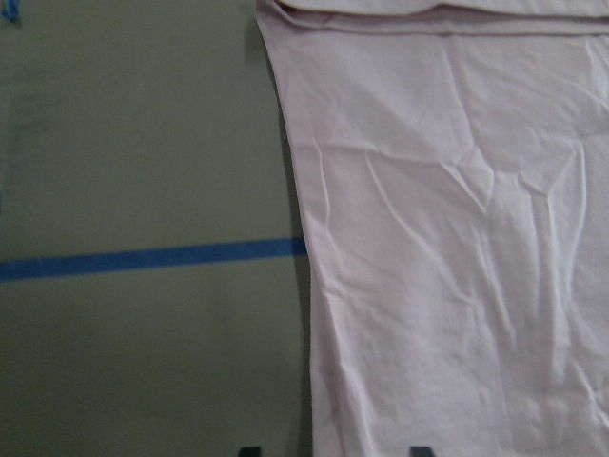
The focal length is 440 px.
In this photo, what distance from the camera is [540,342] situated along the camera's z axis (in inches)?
8.85

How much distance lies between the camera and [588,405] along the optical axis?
218mm

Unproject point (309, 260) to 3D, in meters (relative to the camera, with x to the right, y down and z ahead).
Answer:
(0.002, 0.015, 0.226)

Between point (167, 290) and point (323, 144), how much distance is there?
4.46 inches

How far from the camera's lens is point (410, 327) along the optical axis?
22.1 cm

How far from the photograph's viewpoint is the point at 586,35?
0.969ft

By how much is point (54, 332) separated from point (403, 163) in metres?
0.20

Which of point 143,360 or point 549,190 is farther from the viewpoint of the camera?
point 549,190

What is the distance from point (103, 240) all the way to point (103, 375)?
6.4 cm

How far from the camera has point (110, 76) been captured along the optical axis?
245 mm

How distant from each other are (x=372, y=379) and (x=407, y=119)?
0.15m

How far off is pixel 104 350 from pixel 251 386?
0.07m

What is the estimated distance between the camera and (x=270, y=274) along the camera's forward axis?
22.2 cm

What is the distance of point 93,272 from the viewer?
0.21 m

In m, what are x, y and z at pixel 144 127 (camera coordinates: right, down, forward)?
(-0.087, -0.056, 0.238)

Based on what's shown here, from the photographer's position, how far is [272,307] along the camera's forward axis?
0.22 metres

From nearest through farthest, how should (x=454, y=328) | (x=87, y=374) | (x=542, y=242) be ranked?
(x=87, y=374), (x=454, y=328), (x=542, y=242)

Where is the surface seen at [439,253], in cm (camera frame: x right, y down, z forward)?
(7.1, 1.2, 23.4)

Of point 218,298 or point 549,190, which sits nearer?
point 218,298

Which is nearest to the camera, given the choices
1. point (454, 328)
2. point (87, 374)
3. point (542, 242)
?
point (87, 374)

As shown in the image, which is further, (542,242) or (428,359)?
(542,242)

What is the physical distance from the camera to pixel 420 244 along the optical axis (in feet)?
0.77
